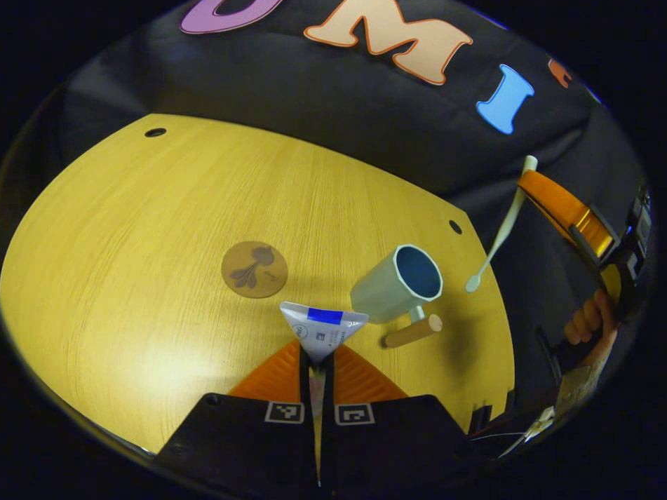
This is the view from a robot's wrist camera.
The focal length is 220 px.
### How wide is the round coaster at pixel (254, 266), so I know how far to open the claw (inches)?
3.3 inches.

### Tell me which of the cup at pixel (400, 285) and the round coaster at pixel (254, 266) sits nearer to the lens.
The cup.

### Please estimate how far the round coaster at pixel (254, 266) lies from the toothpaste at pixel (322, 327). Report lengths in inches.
7.1 inches.

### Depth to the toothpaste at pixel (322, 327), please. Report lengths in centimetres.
11.5 centimetres.

